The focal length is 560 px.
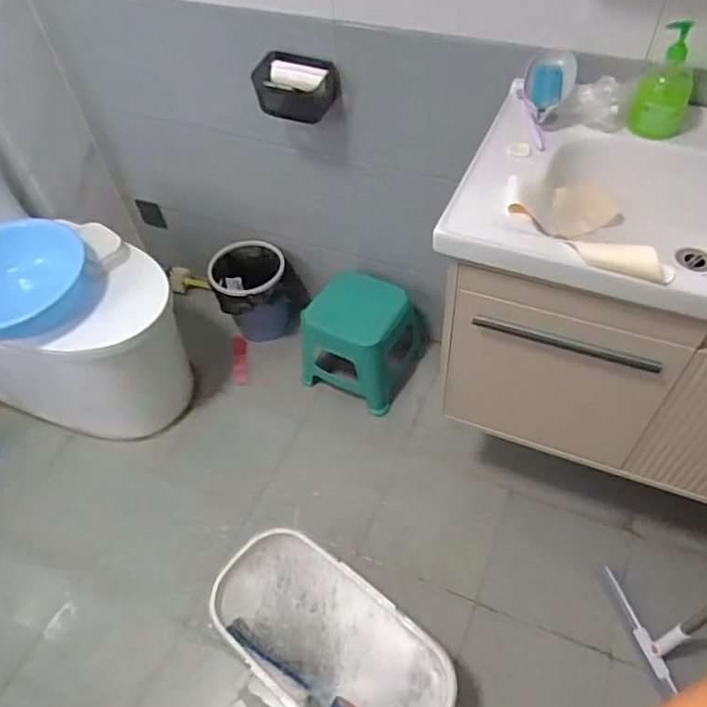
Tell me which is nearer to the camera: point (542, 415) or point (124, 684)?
point (542, 415)

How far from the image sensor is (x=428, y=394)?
4.904ft

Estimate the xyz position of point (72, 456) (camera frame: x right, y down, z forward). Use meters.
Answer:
(-0.709, 0.264, 1.446)

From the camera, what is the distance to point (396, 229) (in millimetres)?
1496

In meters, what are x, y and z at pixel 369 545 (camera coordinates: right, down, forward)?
(0.038, 0.447, 1.270)

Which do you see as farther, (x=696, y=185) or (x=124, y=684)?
(x=124, y=684)

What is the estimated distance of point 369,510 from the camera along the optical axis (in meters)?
1.337

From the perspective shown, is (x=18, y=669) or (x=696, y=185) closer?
(x=696, y=185)

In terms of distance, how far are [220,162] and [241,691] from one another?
122.7cm

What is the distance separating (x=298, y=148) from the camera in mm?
1342

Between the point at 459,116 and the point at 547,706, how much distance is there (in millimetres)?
1195

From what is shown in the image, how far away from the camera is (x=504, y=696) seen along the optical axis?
1057mm

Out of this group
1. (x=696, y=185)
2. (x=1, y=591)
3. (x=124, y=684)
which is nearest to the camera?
(x=696, y=185)

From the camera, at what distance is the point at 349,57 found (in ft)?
3.661

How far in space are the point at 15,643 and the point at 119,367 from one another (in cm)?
63.7

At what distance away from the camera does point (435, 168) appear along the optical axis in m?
1.296

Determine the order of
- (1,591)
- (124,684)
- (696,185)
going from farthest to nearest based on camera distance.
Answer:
(1,591), (124,684), (696,185)

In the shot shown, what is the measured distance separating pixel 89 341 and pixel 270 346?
0.545 metres

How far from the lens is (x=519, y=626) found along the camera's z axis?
113.1 cm

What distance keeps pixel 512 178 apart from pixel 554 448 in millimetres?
506

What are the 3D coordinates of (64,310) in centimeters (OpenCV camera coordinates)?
(-58.7, -8.4, 118.2)

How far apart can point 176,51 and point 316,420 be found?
90.8 cm

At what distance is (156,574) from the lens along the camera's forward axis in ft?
4.112
